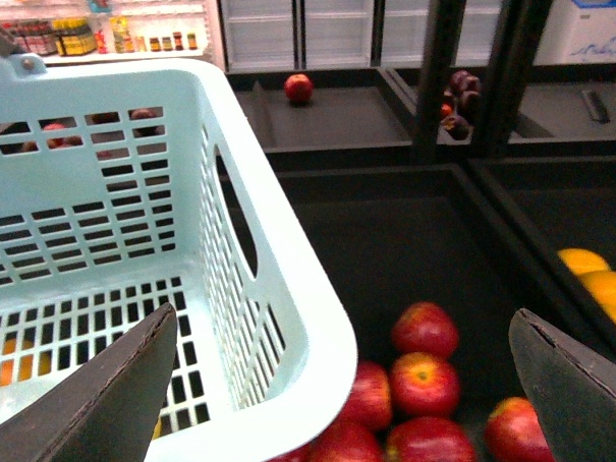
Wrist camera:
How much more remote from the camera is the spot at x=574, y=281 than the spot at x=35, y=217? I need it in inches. Estimated 9.2 inches.
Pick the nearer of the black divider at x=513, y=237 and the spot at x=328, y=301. The spot at x=328, y=301 is nearer.
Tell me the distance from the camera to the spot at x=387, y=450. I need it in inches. The spot at x=387, y=450 sits about 15.1 inches away.
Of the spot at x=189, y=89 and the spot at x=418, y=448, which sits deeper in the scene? The spot at x=418, y=448 is farther.
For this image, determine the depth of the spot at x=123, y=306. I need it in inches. About 14.2 inches.
